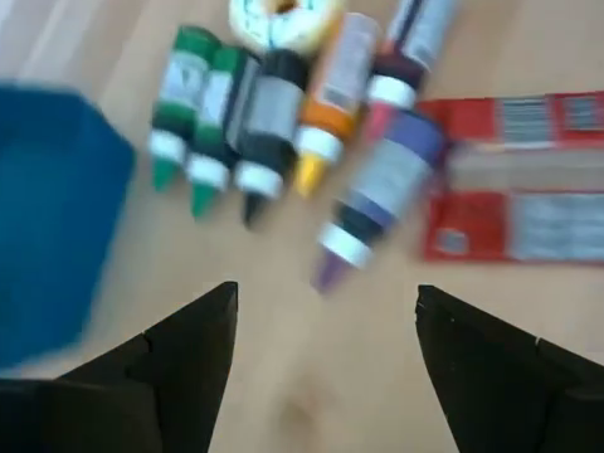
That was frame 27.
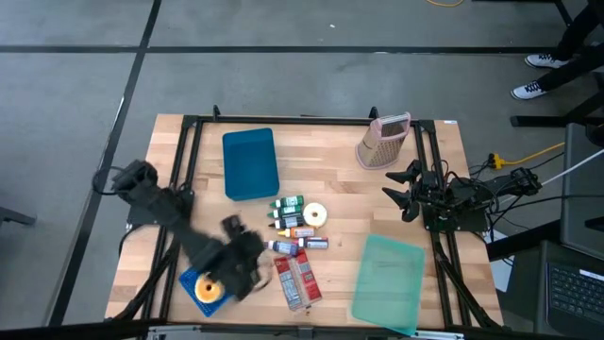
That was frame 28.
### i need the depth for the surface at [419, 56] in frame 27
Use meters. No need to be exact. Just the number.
0.25

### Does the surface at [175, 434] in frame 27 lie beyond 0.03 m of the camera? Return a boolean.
True

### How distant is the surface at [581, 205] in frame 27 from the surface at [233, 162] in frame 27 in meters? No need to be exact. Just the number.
0.21

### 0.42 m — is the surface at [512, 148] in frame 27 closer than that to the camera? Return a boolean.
True

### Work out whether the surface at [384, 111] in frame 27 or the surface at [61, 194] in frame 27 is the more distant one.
surface at [61, 194] in frame 27

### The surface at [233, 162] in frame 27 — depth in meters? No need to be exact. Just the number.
0.28

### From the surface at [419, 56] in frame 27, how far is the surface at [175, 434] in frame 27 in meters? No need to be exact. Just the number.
0.25

